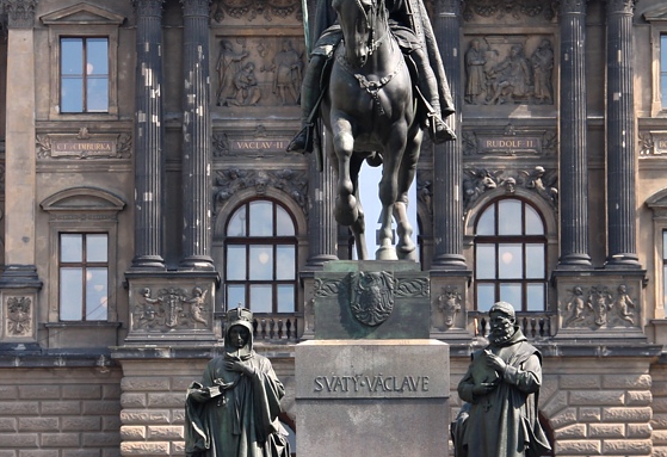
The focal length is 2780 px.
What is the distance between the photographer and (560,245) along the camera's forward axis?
209 feet

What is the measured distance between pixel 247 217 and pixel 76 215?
13.0ft

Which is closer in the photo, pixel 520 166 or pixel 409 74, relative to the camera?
pixel 409 74

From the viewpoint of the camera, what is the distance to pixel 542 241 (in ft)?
211

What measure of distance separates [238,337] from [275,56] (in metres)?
39.2

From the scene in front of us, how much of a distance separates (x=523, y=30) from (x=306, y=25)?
37.5 m

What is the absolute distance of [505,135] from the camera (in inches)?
2537

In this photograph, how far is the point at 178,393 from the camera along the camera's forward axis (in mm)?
62058

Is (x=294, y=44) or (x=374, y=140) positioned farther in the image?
(x=294, y=44)

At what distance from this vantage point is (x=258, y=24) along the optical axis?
212ft

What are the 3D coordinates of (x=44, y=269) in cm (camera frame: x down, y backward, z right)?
(94, -6451, -669)

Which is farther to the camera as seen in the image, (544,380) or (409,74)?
(544,380)

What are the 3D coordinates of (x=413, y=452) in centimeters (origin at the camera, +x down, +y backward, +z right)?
(207, -2561, 74)

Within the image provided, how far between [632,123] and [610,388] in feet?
20.6

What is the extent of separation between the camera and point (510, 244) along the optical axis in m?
64.3

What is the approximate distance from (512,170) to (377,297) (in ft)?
126

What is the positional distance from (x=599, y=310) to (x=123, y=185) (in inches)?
453

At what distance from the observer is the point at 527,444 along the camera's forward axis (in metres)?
25.6

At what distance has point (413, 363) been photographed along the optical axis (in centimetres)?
2572

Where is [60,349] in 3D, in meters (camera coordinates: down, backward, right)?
(2.77, -64.01, -6.28)

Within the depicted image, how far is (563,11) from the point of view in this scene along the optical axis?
6380cm
